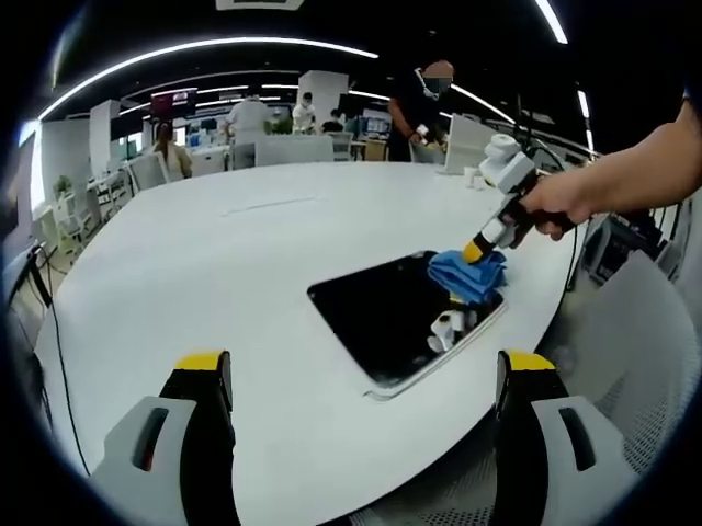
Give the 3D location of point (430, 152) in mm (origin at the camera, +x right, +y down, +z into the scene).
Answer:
(536, -820, 1577)

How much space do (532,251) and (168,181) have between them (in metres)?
2.337

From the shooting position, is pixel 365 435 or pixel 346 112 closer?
pixel 365 435

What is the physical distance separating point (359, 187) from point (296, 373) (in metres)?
0.695

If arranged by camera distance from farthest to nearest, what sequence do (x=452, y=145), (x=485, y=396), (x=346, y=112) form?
(x=346, y=112)
(x=452, y=145)
(x=485, y=396)

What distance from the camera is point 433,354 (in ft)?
0.713

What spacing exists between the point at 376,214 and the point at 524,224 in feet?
1.197

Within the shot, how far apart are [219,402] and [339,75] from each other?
597.5 centimetres

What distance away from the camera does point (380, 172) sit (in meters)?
1.063

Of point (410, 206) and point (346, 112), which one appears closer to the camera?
point (410, 206)

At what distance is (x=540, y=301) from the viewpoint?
0.298 metres

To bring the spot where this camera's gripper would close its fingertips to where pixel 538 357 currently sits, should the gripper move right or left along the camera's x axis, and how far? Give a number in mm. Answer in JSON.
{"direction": "right", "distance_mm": 89}

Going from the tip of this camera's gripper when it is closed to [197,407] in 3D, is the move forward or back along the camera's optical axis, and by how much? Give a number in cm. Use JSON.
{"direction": "back", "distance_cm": 7.0}

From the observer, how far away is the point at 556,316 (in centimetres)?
26.6

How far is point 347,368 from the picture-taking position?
20.4 cm

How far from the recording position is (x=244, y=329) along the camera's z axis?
23.0cm

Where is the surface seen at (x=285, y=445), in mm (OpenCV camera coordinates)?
(-58, 145, 132)

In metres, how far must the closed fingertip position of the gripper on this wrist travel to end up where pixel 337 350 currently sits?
0.107

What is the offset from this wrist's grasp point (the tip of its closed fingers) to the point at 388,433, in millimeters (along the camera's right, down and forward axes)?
(26, 89, 25)

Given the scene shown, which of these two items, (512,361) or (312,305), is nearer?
(512,361)

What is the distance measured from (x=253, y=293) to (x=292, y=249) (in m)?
0.123

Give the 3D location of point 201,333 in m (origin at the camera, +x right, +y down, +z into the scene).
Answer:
(-0.183, 0.084, 0.213)

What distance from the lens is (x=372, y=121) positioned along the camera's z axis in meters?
4.604

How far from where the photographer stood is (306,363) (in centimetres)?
20.5

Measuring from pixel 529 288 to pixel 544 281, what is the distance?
7.4cm

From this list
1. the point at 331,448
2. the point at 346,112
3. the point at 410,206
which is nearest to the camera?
the point at 331,448

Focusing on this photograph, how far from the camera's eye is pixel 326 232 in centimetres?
45.1
